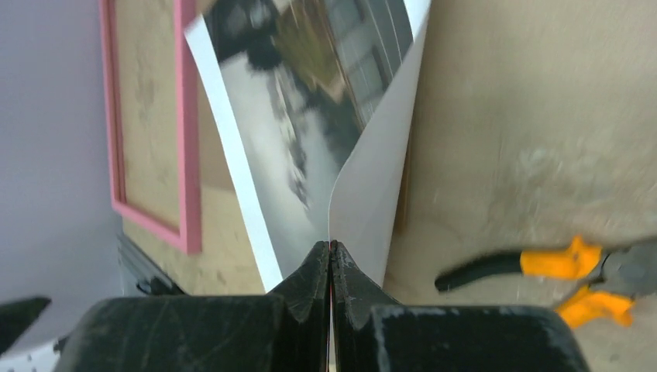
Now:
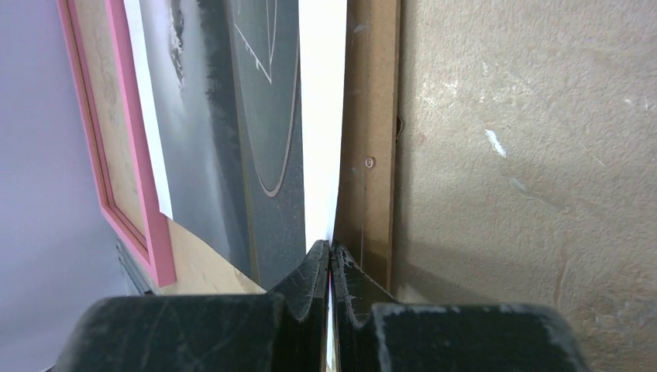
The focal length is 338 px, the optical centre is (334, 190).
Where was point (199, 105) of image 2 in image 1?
[259, 91]
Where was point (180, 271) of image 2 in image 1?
[207, 240]
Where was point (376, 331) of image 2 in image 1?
on the gripper
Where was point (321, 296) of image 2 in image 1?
on the gripper
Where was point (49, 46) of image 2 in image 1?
[88, 55]
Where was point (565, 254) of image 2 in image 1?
[503, 139]
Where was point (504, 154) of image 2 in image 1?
[473, 94]
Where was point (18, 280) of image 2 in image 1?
[24, 266]
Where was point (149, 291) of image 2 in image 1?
[157, 276]
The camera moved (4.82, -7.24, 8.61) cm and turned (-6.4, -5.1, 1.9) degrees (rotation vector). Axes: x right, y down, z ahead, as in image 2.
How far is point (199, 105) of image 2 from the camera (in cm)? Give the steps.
Same point in image 1: (259, 91)
Lens distortion: small
With the camera's turn undone = (259, 91) rotated by (6.4, 5.1, -1.9) degrees = (284, 53)
Shift in x = 284 - 199 = 85 px
Pixels from centre = 284 - 334 = -50 px
Depth = (focal length × move right - pixels from centre × move ahead) / shift = (338 × 4.82 - (-50) × 8.61) / 85 = (1629.16 - (-430.5)) / 85 = 2059.66 / 85 = 24.2 cm
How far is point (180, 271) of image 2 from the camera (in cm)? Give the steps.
Same point in image 1: (207, 240)
Lens distortion: small
With the camera's turn undone = (207, 240) rotated by (6.4, 5.1, -1.9) degrees = (242, 205)
Shift in y = 205 - 271 = -66 px
Pixels from centre = 205 - 190 = 15 px
Depth = (focal length × move down - pixels from centre × move ahead) / shift = (338 × (-7.24) - 15 × 8.61) / (-66) = (-2447.12 - 129.15) / (-66) = -2576.27 / (-66) = 39.0 cm
